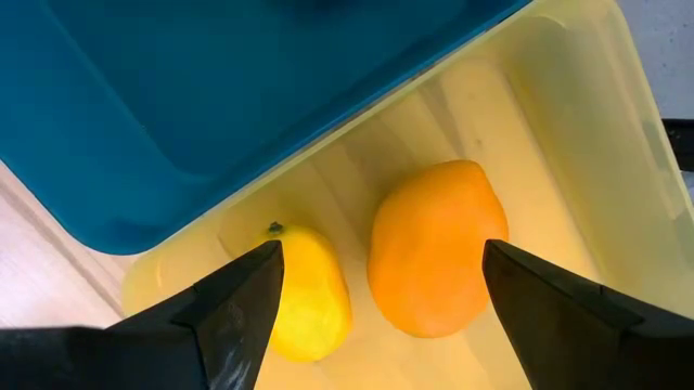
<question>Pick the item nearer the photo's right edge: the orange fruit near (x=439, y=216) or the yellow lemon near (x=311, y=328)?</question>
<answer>the orange fruit</answer>
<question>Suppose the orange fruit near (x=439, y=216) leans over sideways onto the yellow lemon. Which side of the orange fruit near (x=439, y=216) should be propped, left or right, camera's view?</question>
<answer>left</answer>
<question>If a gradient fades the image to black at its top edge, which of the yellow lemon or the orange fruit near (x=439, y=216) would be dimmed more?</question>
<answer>the orange fruit</answer>
